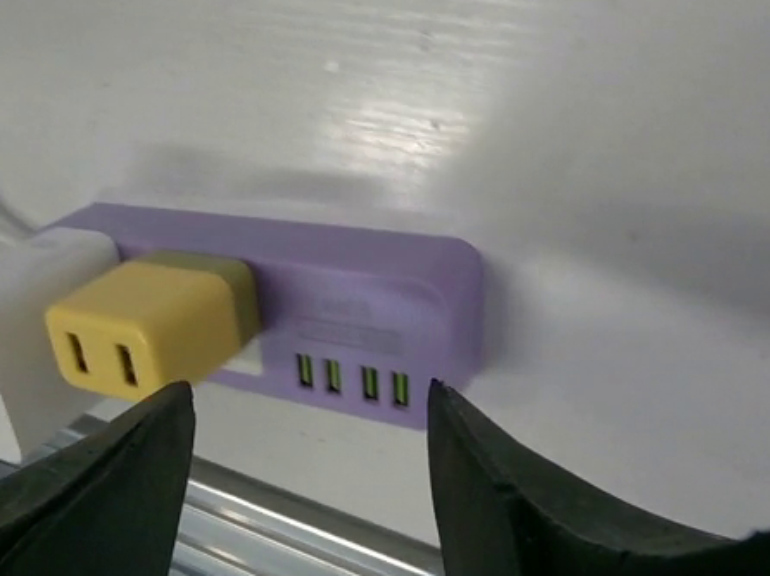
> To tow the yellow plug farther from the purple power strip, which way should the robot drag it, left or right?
left
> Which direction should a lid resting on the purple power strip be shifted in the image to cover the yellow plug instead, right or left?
left
